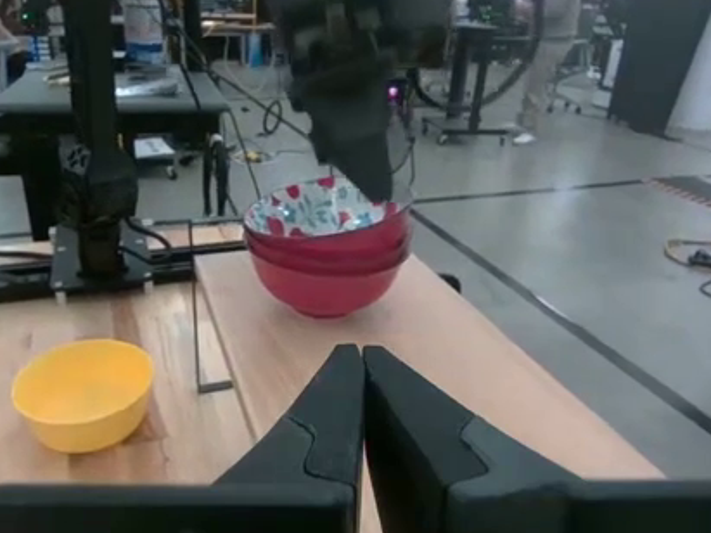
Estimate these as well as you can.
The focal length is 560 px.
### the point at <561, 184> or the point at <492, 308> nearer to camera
Looks like the point at <492, 308>.

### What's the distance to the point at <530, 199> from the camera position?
Roughly 3.86 m.

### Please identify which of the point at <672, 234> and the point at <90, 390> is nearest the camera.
Should be the point at <90, 390>.

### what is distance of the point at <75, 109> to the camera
I'd estimate 0.60 m.

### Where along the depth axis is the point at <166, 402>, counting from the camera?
0.53 m or so.

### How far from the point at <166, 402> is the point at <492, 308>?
The distance is about 2.17 m.

